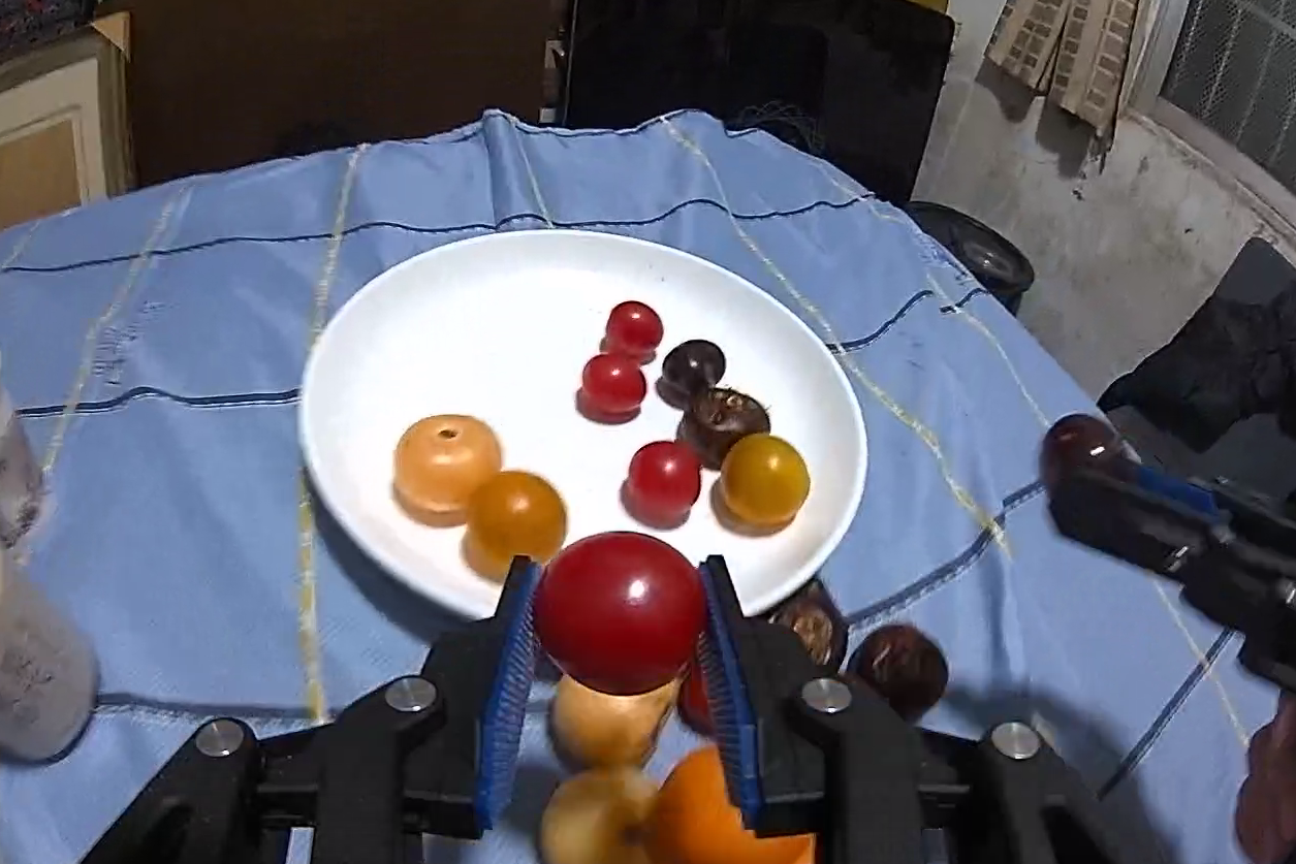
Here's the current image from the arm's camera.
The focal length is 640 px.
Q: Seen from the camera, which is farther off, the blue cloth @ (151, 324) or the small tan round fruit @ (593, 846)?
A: the blue cloth
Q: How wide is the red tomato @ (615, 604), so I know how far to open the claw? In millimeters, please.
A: Looks like 29 mm.
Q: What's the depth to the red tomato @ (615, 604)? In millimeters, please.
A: 101 mm from the camera.
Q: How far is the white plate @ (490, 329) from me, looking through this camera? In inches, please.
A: Close to 13.2 in.
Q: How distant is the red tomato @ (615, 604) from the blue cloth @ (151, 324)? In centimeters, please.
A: That's roughly 36.6 cm.
